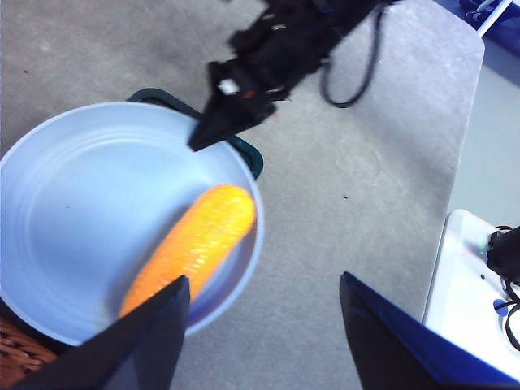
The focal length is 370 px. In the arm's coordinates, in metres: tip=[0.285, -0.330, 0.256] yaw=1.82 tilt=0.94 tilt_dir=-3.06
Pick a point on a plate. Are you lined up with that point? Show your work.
Plate: pixel (74, 204)
Going straight down, the gripper lands at: (206, 374)
Error right in the picture ≈ -0.126 m
Error up in the picture ≈ 0.124 m
Picture right, in the arm's axes = (cos(yaw), sin(yaw)) = (cos(1.82), sin(1.82)) = (-0.247, 0.969)
Picture up, in the arm's axes = (-sin(yaw), cos(yaw)) = (-0.969, -0.247)
Move = error right × picture right + error up × picture up = -0.126 × (-0.247, 0.969) + 0.124 × (-0.969, -0.247) = (-0.089, -0.153) m
New position = tip + move = (0.285, -0.330) + (-0.089, -0.153) = (0.196, -0.483) m
Length of the move = √((-0.089)² + (-0.153)²) = 0.177 m
Lined up (within 0.02 m)? 0.177 ≥ 0.02, so no
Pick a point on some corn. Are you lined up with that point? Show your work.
Corn: pixel (191, 244)
Going straight down, the gripper lands at: (206, 374)
Error right in the picture ≈ -0.026 m
Error up in the picture ≈ 0.082 m
Picture right, in the arm's axes = (cos(yaw), sin(yaw)) = (cos(1.82), sin(1.82)) = (-0.247, 0.969)
Picture up, in the arm's axes = (-sin(yaw), cos(yaw)) = (-0.969, -0.247)
Move = error right × picture right + error up × picture up = -0.026 × (-0.247, 0.969) + 0.082 × (-0.969, -0.247) = (-0.073, -0.045) m
New position = tip + move = (0.285, -0.330) + (-0.073, -0.045) = (0.212, -0.375) m
Length of the move = √((-0.073)² + (-0.045)²) = 0.086 m
Lined up (within 0.02 m)? 0.086 ≥ 0.02, so no
